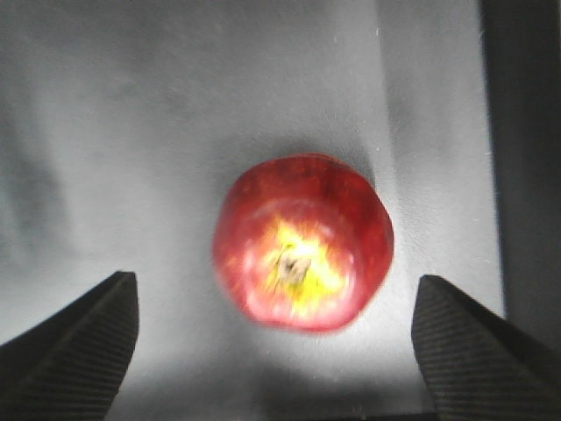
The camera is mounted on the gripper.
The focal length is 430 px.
- true distance the surface at (290, 248) to the surface at (473, 134): 0.12 metres
- farther target (the surface at (326, 240), the surface at (398, 108)): The surface at (398, 108)
- the surface at (305, 146) observed depth: 0.22 metres
- depth to the surface at (387, 239): 0.17 metres
- depth to the surface at (473, 134): 0.21 metres
- the surface at (290, 248) z-depth: 0.15 metres
